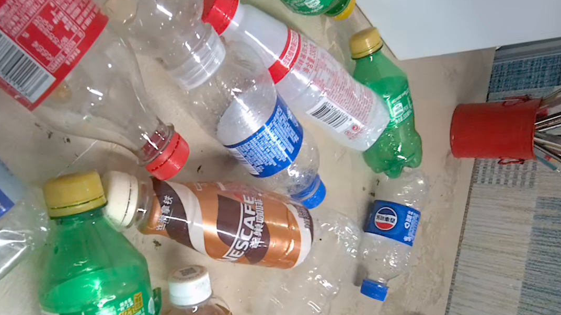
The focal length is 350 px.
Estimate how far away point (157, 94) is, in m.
0.256
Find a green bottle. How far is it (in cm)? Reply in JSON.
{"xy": [97, 300], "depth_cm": 18.3}
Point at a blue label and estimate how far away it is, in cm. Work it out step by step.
Pixel: (268, 152)
Endpoints: (246, 167), (296, 119)
Span in pixels = sqrt((296 - 246)^2 + (167 - 119)^2) = 69 px
Actual span ≈ 5.1 cm
Depth = focal length * actual span / span in pixels = 350 * 5.1 / 69 = 25.9 cm
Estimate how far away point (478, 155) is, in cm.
60.4
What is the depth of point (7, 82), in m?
0.162
